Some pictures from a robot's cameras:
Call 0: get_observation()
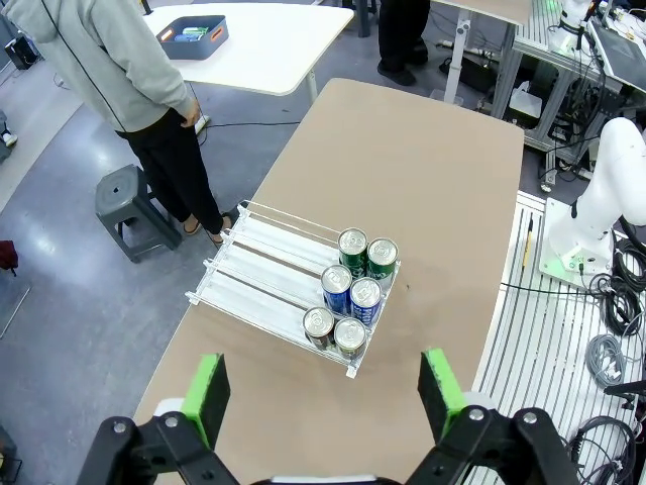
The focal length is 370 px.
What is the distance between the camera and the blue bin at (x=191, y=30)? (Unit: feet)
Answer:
4.1 feet
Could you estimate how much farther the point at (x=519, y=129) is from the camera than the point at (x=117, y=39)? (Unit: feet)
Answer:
0.6 feet
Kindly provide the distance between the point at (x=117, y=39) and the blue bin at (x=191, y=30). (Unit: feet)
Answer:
2.1 feet
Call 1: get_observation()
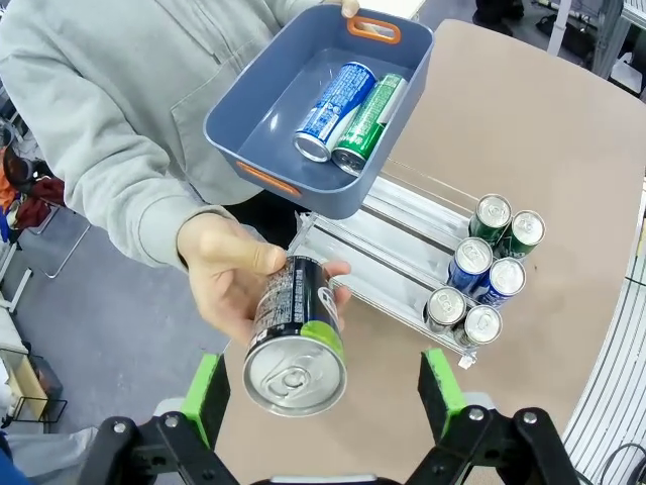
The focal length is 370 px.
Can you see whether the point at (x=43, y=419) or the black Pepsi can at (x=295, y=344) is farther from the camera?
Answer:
The point at (x=43, y=419)
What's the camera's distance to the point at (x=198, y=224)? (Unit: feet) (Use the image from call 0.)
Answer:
6.3 feet
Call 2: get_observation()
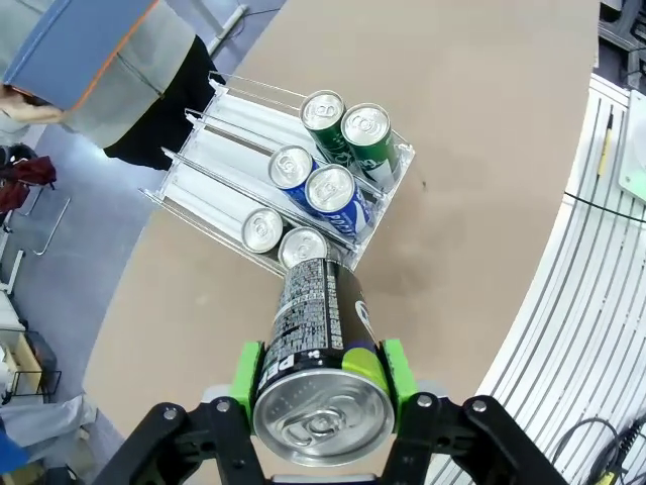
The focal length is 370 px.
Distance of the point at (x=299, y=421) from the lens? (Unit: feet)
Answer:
0.4 feet
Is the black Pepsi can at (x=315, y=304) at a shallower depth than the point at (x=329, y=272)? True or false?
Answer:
True
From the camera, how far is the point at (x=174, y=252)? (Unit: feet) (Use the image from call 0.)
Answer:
6.1 feet
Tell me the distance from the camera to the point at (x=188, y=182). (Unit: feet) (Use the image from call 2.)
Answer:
1.9 feet
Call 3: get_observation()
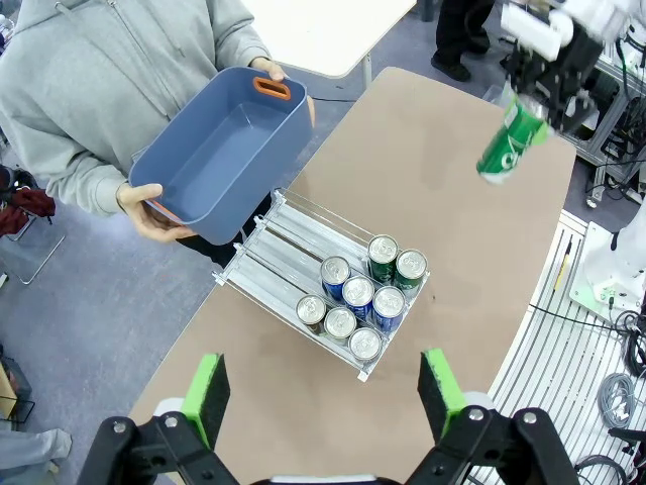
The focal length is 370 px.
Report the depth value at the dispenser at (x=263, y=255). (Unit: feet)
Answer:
2.5 feet
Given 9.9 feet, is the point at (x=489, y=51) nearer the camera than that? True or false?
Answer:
True
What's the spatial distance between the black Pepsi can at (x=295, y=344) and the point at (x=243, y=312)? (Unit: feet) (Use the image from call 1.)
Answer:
0.4 feet
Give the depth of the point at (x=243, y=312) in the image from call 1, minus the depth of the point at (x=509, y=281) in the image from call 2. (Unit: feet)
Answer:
-0.5 feet
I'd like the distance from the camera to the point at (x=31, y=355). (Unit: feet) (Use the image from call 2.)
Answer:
5.3 feet
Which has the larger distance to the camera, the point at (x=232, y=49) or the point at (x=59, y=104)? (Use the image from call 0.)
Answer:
The point at (x=59, y=104)
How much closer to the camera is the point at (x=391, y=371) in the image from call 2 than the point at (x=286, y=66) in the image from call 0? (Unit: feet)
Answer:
3.2 feet
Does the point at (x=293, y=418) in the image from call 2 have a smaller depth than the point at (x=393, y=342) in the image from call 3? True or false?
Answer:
True
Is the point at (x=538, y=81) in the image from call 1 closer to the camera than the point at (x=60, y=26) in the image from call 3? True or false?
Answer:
False
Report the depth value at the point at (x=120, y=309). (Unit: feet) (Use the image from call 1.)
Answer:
5.7 feet
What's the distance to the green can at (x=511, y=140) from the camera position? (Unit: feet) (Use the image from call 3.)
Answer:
1.4 feet
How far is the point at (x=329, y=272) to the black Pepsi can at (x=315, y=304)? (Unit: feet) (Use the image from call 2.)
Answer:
0.1 feet
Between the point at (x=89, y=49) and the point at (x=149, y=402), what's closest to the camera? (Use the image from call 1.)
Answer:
The point at (x=89, y=49)
